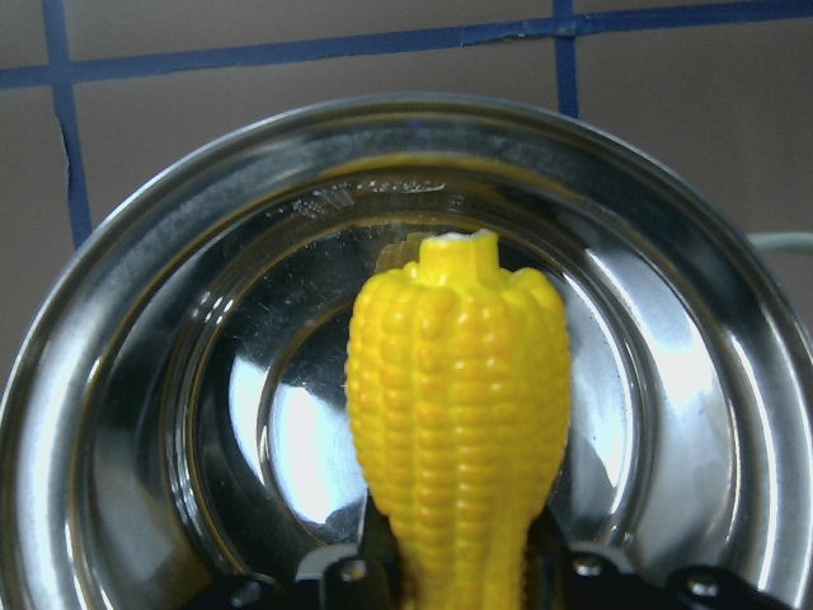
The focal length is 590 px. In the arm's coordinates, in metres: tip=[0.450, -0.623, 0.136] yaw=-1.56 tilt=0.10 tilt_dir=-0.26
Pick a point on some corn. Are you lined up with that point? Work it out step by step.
Corn: at (459, 361)
Going straight down, the gripper lands at: (453, 519)
Offset right in the picture ≈ -0.001 m
Offset up in the picture ≈ 0.048 m
Picture right, in the arm's axes = (cos(yaw), sin(yaw)) = (cos(-1.56), sin(-1.56)) = (0.011, -1.000)
Picture up, in the arm's axes = (-sin(yaw), cos(yaw)) = (1.000, 0.011)
Move = offset right × picture right + offset up × picture up = -0.001 × (0.011, -1.000) + 0.048 × (1.000, 0.011) = (0.048, 0.002) m
New position = tip + move = (0.450, -0.623) + (0.048, 0.002) = (0.498, -0.621) m
Distance to move = √(0.048² + 0.002²) = 0.048 m
Lined up (within 0.02 m)? 0.048 ≥ 0.02, so no
